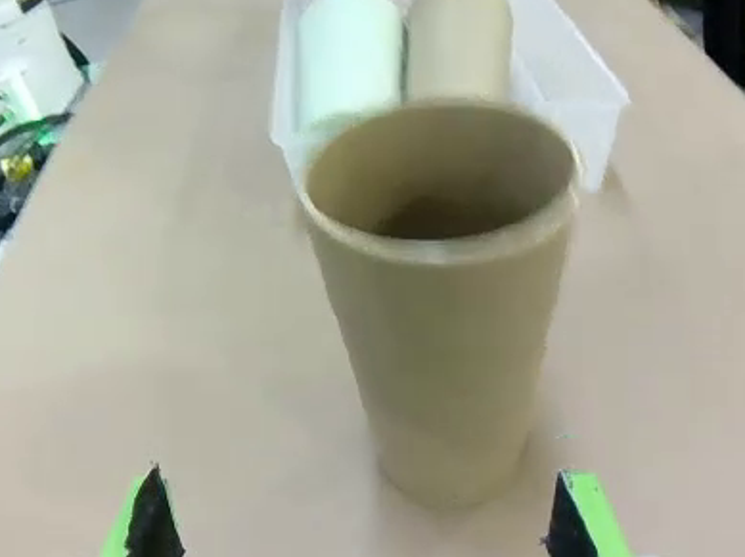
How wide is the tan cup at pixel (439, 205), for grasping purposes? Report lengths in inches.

A grasp on the tan cup at pixel (439, 205) requires a jaw opening of about 2.8 inches.

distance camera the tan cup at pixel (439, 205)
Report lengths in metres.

In camera coordinates, the tan cup at pixel (439, 205) has a depth of 0.251 metres.

